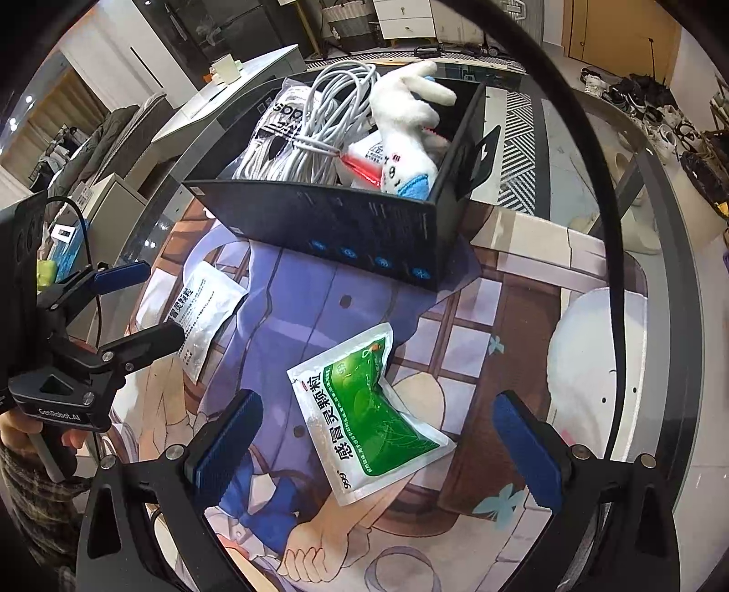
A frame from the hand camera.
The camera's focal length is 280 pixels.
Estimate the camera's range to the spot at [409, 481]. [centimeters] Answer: 13 cm
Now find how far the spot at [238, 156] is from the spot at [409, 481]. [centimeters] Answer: 25 cm
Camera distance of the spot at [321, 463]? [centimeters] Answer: 14 cm
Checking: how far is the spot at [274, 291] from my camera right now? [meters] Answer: 0.18 m
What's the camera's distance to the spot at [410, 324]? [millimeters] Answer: 155 mm
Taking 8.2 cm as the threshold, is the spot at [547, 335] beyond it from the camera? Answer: yes
